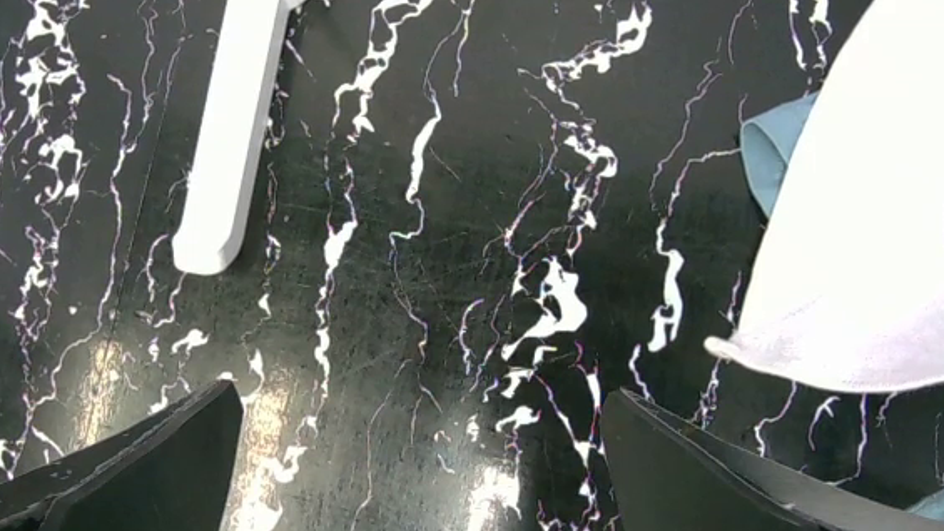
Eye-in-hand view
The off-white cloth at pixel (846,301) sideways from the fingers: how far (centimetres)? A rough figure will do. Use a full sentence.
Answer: To line the gripper up with the off-white cloth at pixel (846,301), it needs to move 17 centimetres right.
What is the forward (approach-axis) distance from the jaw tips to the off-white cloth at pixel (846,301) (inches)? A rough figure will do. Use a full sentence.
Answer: Along the gripper's pointing direction, the off-white cloth at pixel (846,301) lies ahead of the fingertips by 4 inches.
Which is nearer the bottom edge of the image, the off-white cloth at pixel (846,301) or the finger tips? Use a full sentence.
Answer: The finger tips are nearer the bottom of the image than the off-white cloth at pixel (846,301).
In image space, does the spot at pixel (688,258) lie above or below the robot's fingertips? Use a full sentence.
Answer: In the shot, the spot at pixel (688,258) is above the robot's fingertips.
